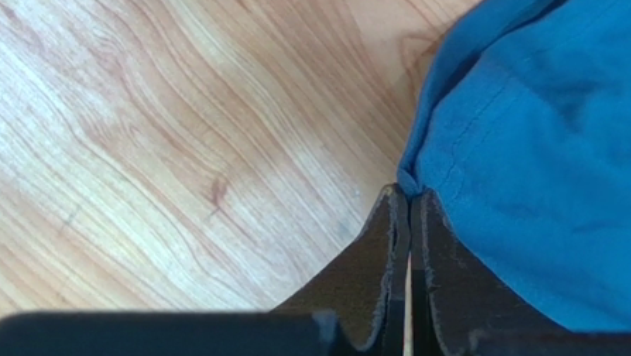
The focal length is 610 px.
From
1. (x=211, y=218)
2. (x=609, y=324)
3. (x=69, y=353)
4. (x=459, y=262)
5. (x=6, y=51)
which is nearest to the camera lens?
(x=69, y=353)

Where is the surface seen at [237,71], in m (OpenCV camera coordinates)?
(-0.024, -0.034, 0.195)

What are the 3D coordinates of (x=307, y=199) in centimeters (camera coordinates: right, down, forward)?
(-0.2, 0.7, 21.1)

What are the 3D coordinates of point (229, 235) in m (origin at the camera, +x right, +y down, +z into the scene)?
(-0.027, 0.018, 0.209)

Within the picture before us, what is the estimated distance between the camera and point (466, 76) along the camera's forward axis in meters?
0.201

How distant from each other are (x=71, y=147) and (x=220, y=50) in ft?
0.170

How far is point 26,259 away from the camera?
0.652 feet

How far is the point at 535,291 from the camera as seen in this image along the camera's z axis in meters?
0.232

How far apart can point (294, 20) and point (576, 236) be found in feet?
0.439

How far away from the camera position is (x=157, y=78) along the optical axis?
19.1 cm

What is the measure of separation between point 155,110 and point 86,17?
33mm

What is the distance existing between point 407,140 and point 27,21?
12.0 centimetres

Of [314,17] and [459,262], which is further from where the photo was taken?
[314,17]

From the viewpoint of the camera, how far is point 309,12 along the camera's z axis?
0.638ft

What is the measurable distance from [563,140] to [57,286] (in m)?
0.174

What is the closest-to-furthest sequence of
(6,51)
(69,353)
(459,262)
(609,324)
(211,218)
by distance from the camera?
(69,353) < (459,262) < (6,51) < (211,218) < (609,324)

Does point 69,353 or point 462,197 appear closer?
point 69,353

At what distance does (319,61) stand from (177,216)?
0.220 ft

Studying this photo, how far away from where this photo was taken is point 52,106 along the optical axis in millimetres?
188

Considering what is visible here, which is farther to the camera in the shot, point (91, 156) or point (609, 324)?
point (609, 324)

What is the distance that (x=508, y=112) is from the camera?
0.677ft

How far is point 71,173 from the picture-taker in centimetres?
19.4

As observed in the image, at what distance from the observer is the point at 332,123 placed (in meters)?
0.206
